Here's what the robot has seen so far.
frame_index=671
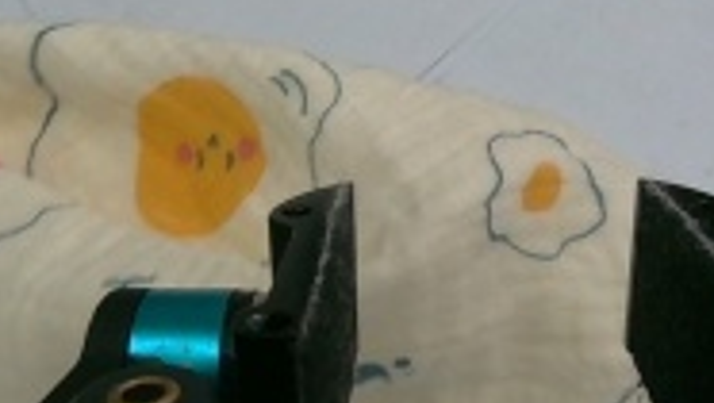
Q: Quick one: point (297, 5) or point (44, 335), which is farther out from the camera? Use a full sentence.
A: In this photo, of point (44, 335) and point (297, 5), the more distant one is point (297, 5).
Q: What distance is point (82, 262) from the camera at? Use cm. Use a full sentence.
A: The camera's distance to point (82, 262) comes out to 16.9 cm.
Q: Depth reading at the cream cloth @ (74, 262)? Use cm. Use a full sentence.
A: The camera is separated from the cream cloth @ (74, 262) by 16.9 cm.
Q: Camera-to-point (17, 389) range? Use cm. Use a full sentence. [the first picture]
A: The range from the camera to point (17, 389) is 16.9 cm.
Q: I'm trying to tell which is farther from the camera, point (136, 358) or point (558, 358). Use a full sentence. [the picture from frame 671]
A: Depth comparison of point (136, 358) and point (558, 358): the farther is point (558, 358).
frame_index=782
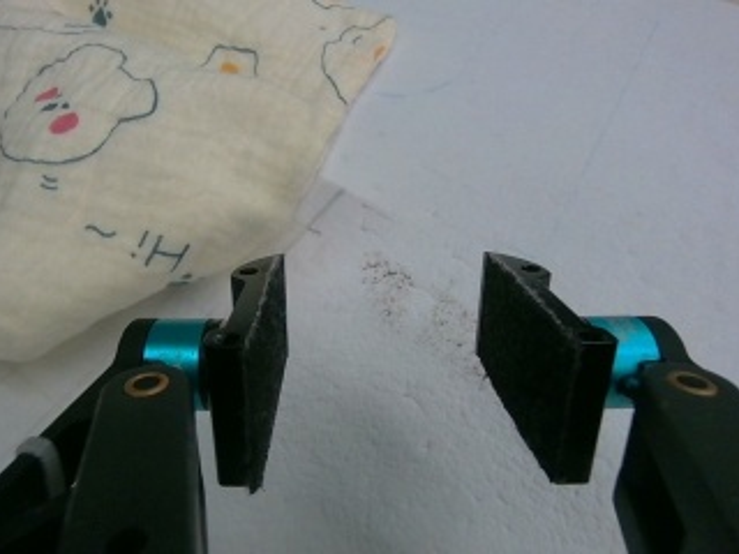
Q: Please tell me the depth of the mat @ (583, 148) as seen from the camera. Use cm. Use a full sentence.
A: The mat @ (583, 148) is at a depth of 21.9 cm.
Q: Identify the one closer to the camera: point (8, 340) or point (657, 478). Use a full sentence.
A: Measured from the camera, the closer of point (8, 340) and point (657, 478) is point (657, 478).
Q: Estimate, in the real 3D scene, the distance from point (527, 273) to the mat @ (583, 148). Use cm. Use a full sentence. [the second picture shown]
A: Measured in 3D, the distance from point (527, 273) to the mat @ (583, 148) is 14.8 cm.
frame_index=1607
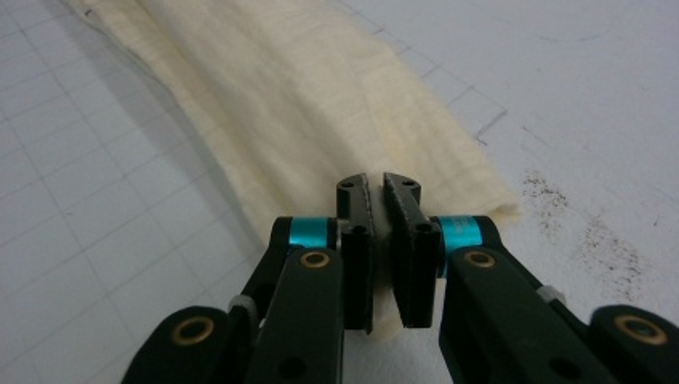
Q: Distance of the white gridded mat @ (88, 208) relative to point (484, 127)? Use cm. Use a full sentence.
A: In the real scene, point (484, 127) and the white gridded mat @ (88, 208) are separated by 16.0 cm, point to point.
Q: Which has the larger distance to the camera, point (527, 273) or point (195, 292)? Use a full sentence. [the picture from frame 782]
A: Between point (527, 273) and point (195, 292), the greater distance from the camera belongs to point (195, 292).
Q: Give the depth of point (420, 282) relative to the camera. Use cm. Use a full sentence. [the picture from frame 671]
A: In camera coordinates, point (420, 282) has a depth of 17.1 cm.
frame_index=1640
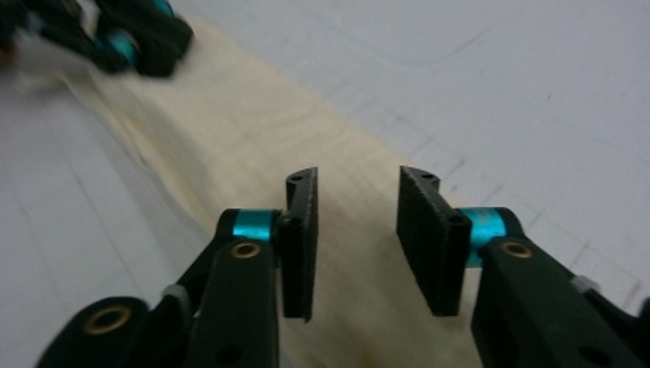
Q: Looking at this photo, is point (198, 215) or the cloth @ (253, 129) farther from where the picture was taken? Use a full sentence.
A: Out of point (198, 215) and the cloth @ (253, 129), the one further from the camera is the cloth @ (253, 129).
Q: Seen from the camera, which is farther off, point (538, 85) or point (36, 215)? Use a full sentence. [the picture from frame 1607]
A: Depth comparison of point (538, 85) and point (36, 215): the farther is point (538, 85).
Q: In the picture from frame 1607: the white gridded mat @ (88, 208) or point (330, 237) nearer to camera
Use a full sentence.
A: Of point (330, 237) and the white gridded mat @ (88, 208), the one nearer the lens is point (330, 237).
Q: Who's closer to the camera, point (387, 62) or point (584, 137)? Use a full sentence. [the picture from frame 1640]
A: Of point (387, 62) and point (584, 137), the camera is closer to point (584, 137).
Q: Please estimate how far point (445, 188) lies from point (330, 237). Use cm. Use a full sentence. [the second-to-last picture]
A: Going straight from point (445, 188) to point (330, 237) covers 5.0 cm.
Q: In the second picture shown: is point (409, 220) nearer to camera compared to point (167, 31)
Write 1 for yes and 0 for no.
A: 1
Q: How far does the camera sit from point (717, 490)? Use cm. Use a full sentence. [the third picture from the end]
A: From the lens, point (717, 490) is about 5.3 cm away.
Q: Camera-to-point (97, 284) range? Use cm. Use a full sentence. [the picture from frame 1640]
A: The picture puts point (97, 284) at a depth of 12.4 cm.
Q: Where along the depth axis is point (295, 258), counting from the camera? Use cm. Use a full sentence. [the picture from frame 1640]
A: Point (295, 258) is at a depth of 7.5 cm.
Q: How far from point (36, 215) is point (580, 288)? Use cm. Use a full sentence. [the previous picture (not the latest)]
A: As the crow flies, point (580, 288) to point (36, 215) is 19.1 cm.
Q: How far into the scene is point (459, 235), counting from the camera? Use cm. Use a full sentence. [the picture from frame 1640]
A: Point (459, 235) has a depth from the camera of 7.3 cm.
